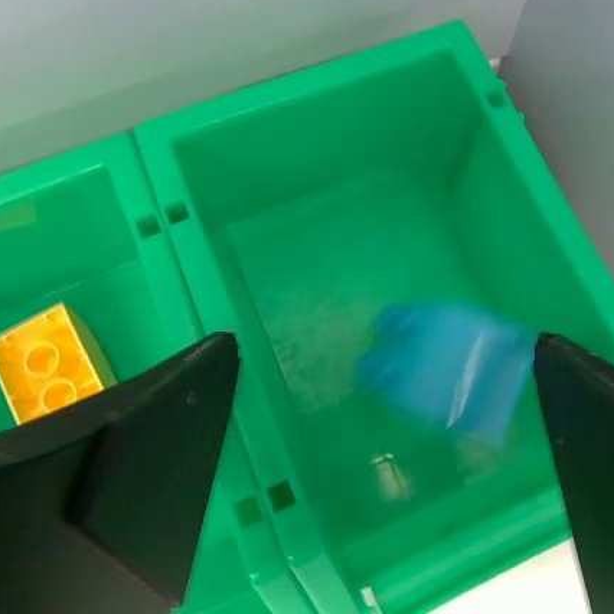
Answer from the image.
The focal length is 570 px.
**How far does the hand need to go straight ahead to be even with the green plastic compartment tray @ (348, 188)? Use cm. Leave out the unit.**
11.5

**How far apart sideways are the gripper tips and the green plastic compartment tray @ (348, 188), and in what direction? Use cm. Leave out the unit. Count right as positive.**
-1.7

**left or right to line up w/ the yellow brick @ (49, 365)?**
left

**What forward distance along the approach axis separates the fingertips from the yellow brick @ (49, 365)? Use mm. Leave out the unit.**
26

